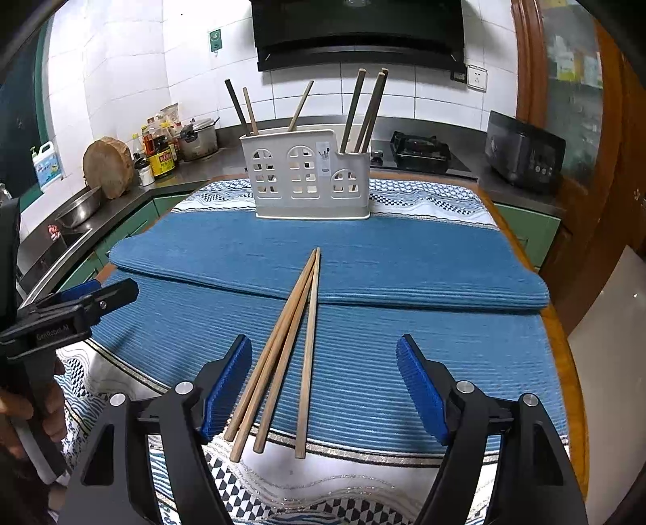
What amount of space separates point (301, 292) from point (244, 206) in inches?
10.91

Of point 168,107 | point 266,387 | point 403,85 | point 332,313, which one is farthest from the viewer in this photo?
point 168,107

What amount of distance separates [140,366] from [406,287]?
0.304m

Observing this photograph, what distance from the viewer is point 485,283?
24.1 cm

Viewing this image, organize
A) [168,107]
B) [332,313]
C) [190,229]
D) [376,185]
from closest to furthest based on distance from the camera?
[332,313] < [190,229] < [376,185] < [168,107]

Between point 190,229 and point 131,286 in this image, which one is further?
point 190,229

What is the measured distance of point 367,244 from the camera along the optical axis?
0.328 m

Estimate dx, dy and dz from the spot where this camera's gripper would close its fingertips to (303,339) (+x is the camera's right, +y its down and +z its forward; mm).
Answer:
(-19, 25, 101)

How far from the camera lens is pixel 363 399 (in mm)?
182

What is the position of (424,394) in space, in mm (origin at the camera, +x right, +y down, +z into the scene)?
(37, 44, 78)

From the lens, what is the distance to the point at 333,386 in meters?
0.193

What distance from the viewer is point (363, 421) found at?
167 mm

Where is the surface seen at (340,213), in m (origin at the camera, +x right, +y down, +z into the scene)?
(0.029, -0.096, 0.377)

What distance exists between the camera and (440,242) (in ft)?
1.052

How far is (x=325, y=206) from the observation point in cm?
37.2

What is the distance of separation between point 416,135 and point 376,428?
113.1cm

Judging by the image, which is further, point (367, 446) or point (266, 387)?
point (266, 387)

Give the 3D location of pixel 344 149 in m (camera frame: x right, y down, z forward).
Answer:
(0.031, -0.171, 0.308)

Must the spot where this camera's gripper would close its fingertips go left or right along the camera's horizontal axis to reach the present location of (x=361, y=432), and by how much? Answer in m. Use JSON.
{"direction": "right", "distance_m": 0.029}

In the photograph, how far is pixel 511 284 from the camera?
230mm

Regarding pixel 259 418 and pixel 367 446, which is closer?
pixel 367 446

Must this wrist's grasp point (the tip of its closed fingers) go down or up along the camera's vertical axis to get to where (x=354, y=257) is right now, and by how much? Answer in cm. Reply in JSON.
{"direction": "up", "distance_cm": 5.8}

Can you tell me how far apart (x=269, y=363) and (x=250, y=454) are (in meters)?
0.082

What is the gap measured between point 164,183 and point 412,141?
3.170 feet

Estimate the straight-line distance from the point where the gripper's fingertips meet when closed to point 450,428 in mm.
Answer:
82

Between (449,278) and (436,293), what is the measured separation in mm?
32

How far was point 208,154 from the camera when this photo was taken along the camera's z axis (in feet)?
3.378
